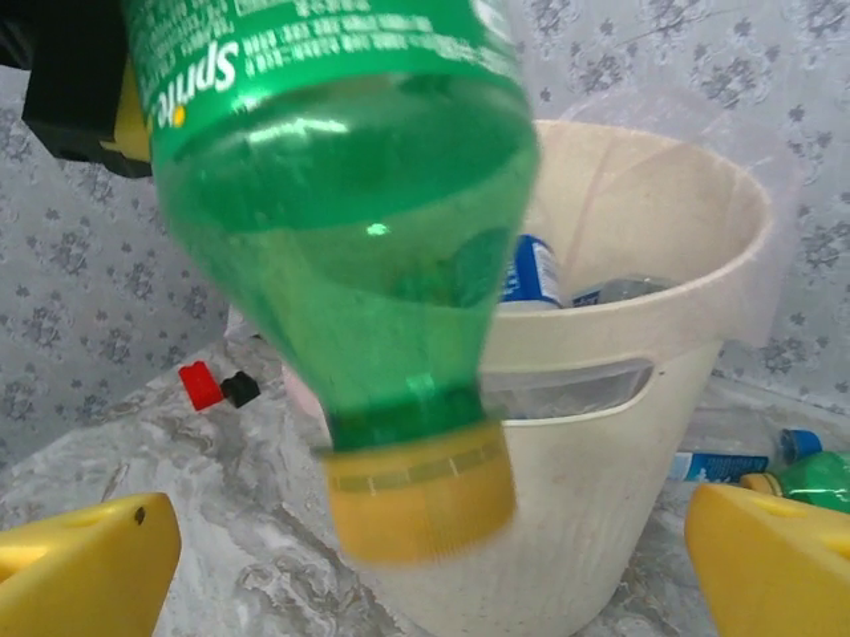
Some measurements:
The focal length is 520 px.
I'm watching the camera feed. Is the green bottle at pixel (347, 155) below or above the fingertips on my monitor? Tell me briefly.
In the 2D image, the green bottle at pixel (347, 155) is above the fingertips.
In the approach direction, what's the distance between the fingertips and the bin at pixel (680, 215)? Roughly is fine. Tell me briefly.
25 centimeters more.
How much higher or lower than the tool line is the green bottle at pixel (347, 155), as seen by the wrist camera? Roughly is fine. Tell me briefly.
A correction of 6 centimeters up.
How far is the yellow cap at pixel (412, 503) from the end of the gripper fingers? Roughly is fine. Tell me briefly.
Looks like 2 centimeters.
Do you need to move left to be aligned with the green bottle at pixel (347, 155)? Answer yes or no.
Yes
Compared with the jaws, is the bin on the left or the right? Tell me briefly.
Looks like right.
